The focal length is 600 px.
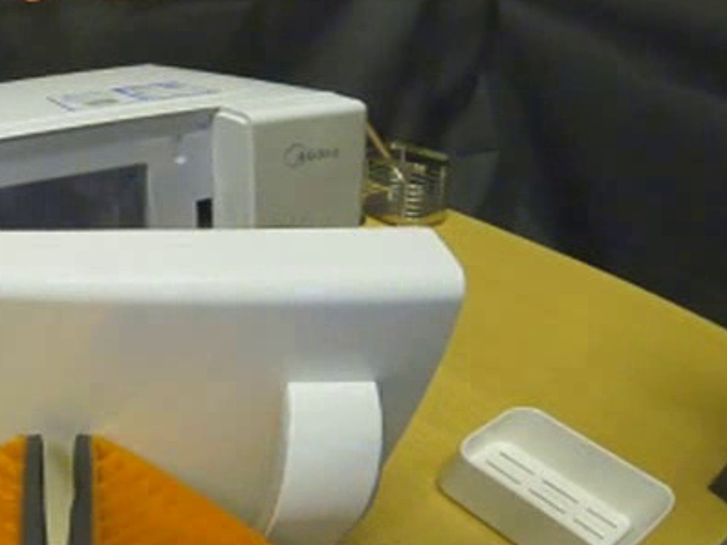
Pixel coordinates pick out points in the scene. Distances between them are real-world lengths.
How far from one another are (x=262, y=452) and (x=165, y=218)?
0.164m

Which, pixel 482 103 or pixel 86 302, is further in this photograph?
pixel 482 103

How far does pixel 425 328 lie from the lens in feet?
0.468

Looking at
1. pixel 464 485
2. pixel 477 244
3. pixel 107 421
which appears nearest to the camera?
pixel 107 421

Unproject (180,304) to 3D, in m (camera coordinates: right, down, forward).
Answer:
(-0.039, 0.008, 0.120)

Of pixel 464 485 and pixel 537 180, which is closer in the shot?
pixel 464 485

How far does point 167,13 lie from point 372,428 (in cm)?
58.4

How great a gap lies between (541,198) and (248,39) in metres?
0.609

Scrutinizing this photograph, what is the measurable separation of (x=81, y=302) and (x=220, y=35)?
1.963ft

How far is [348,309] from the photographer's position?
5.20 inches

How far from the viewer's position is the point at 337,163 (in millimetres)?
304

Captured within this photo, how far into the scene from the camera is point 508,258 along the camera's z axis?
0.663 m

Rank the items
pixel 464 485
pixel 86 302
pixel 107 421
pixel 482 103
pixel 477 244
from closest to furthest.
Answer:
pixel 86 302, pixel 107 421, pixel 464 485, pixel 477 244, pixel 482 103

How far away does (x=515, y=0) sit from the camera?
0.828m

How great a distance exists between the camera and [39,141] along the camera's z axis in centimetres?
21.6

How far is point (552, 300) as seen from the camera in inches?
23.12

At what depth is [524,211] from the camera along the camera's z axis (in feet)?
3.434

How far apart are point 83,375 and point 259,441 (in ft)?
0.184

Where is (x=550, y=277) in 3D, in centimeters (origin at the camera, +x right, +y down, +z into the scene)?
(21.6, 0.9, 63.6)

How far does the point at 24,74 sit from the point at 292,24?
13.30 inches

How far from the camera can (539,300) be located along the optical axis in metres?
0.584

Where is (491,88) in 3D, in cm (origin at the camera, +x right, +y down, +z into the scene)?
(24.4, -32.5, 93.9)
